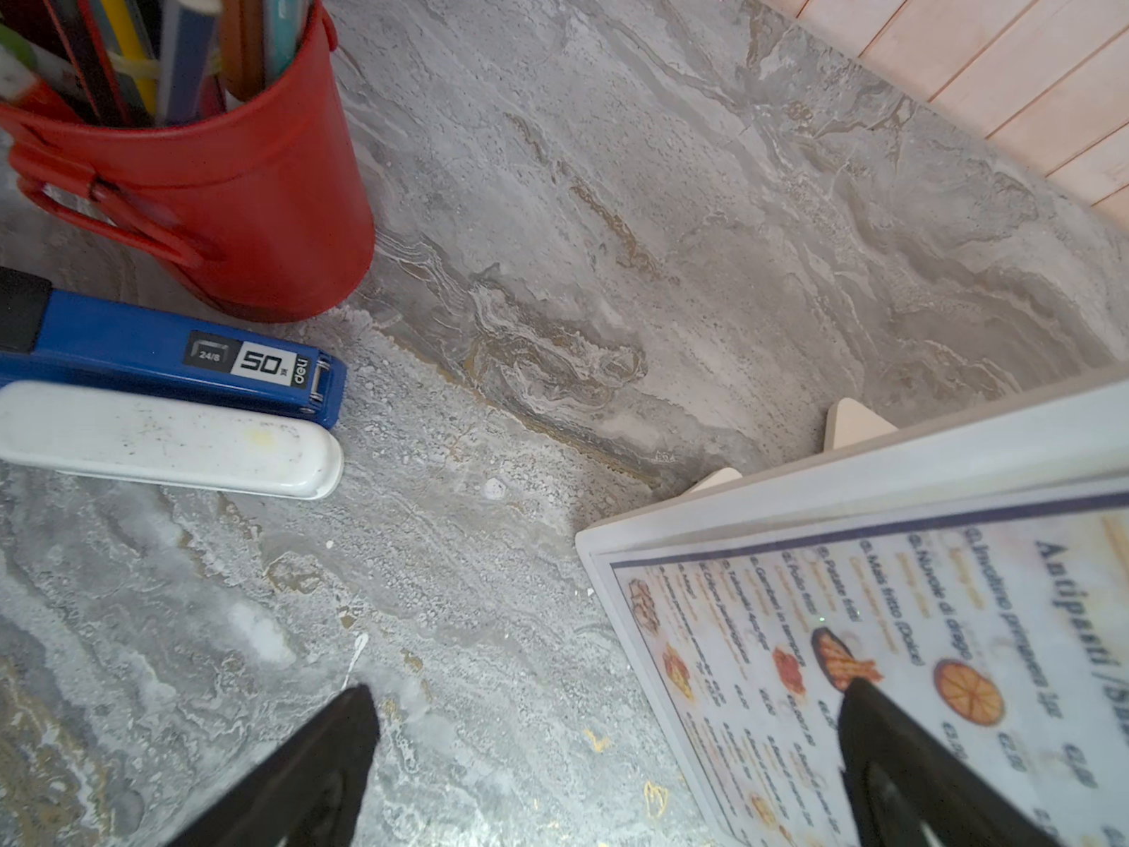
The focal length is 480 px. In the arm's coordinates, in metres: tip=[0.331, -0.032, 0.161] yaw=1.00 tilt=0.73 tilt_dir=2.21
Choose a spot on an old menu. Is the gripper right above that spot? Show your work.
Old menu: at (981, 604)
Going straight down, the gripper lands at: (516, 605)
Error right in the picture ≈ 0.094 m
Error up in the picture ≈ 0.014 m
Picture right, in the arm's axes = (cos(yaw), sin(yaw)) = (cos(1.00), sin(1.00)) = (0.540, 0.841)
Picture up, in the arm's axes = (-sin(yaw), cos(yaw)) = (-0.841, 0.540)
Move = error right × picture right + error up × picture up = 0.094 × (0.540, 0.841) + 0.014 × (-0.841, 0.540) = (0.039, 0.087) m
Target = tip + move = (0.331, -0.032) + (0.039, 0.087) = (0.370, 0.055) m
Length of the move = √(0.039² + 0.087²) = 0.095 m
Lined up (within 0.02 m)? 0.095 ≥ 0.02, so no
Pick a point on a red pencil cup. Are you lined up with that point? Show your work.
Red pencil cup: at (238, 195)
Going straight down, the gripper lands at: (516, 605)
Error right in the picture ≈ -0.101 m
Error up in the picture ≈ 0.128 m
Picture right, in the arm's axes = (cos(yaw), sin(yaw)) = (cos(1.00), sin(1.00)) = (0.540, 0.841)
Picture up, in the arm's axes = (-sin(yaw), cos(yaw)) = (-0.841, 0.540)
Move = error right × picture right + error up × picture up = -0.101 × (0.540, 0.841) + 0.128 × (-0.841, 0.540) = (-0.162, -0.016) m
Target = tip + move = (0.331, -0.032) + (-0.162, -0.016) = (0.169, -0.048) m
Length of the move = √((-0.162)² + (-0.016)²) = 0.163 m
Lined up (within 0.02 m)? 0.163 ≥ 0.02, so no
